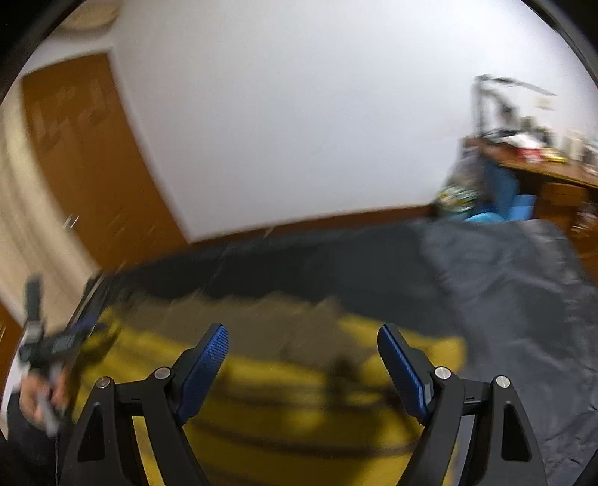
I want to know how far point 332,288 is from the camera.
From the viewpoint of this photo, point 332,288 is 31.5 cm away.
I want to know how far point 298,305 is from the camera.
From the viewpoint of this photo, point 298,305 is 30.7 cm away.
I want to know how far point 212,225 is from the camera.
From the viewpoint of this photo, point 212,225 is 189.0 cm away.
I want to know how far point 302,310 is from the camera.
From the viewpoint of this photo, point 302,310 is 29.7 cm away.
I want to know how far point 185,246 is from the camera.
From the viewpoint of this photo, point 185,246 is 194.8 cm away.
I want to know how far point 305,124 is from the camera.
From the viewpoint of this photo, point 305,124 is 122.0 cm away.
